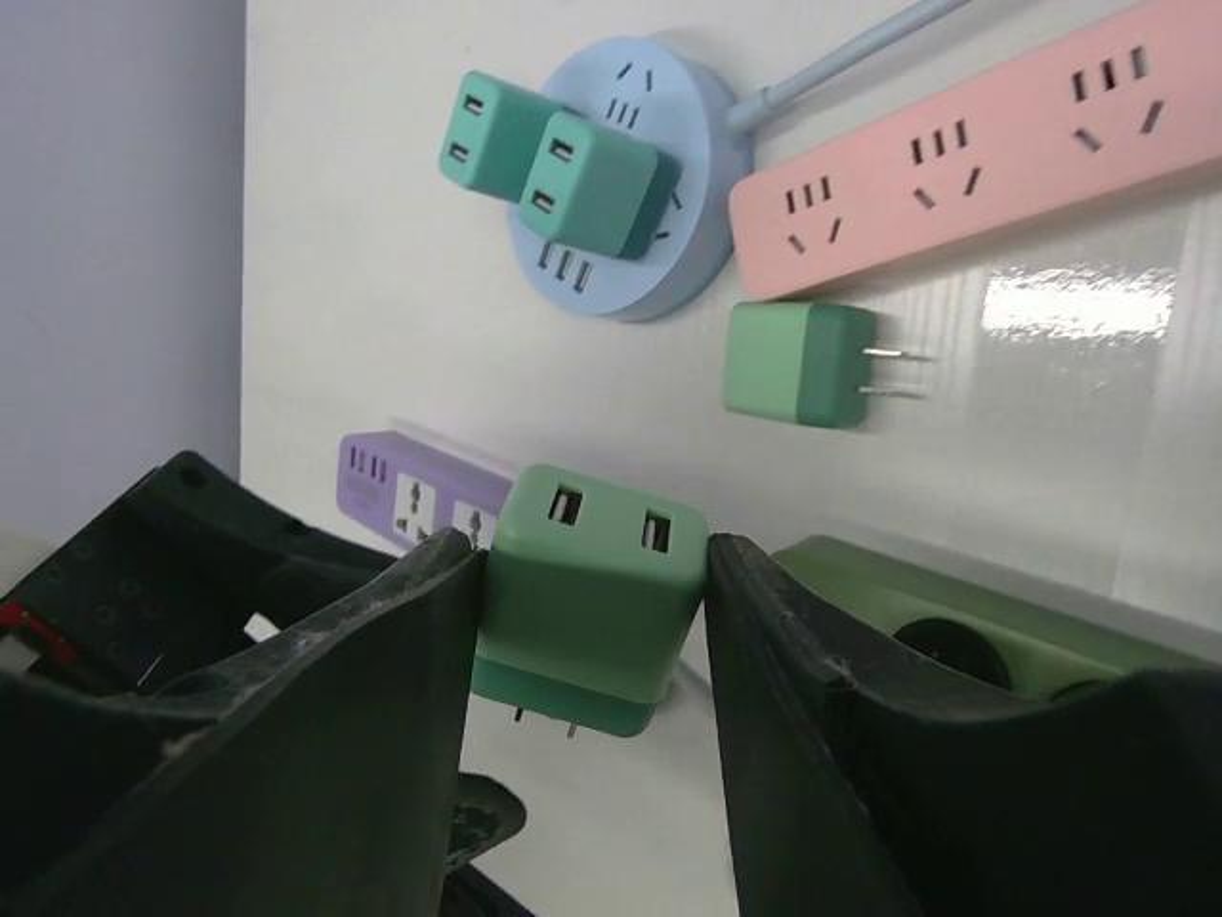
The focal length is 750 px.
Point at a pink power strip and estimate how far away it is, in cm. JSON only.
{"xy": [1110, 109], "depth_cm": 18.8}
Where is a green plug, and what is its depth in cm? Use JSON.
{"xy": [596, 562], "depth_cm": 12.8}
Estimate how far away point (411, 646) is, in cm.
9.3
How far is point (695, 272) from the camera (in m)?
0.287
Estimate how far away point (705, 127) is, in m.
0.264
